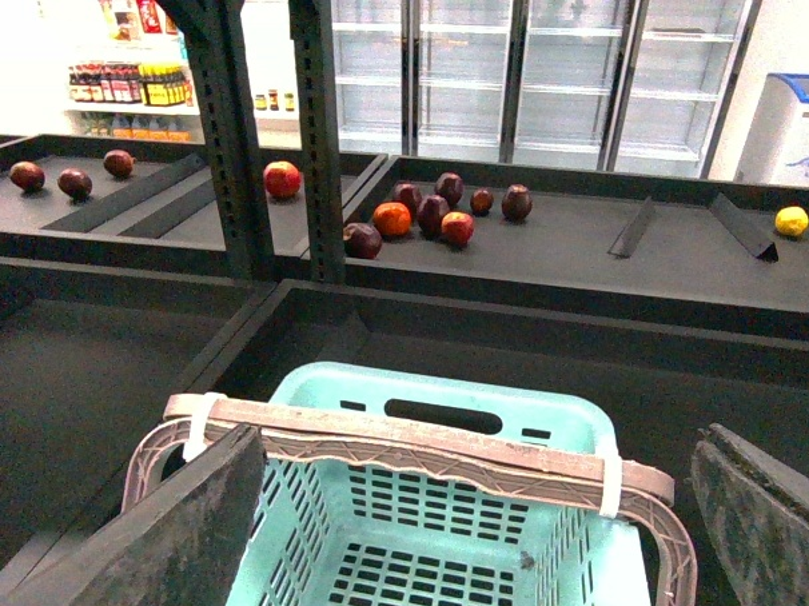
if the hand moves 500 mm straight ahead, does it still fall short of the large light aqua plastic basket at 562,414
Format: JSON -> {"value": false}
What is the lateral distance, with direction, from the gripper tips to the large light aqua plastic basket at 562,414 in millimetres? Format: JSON Use signs: + is right. -> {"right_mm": 109}
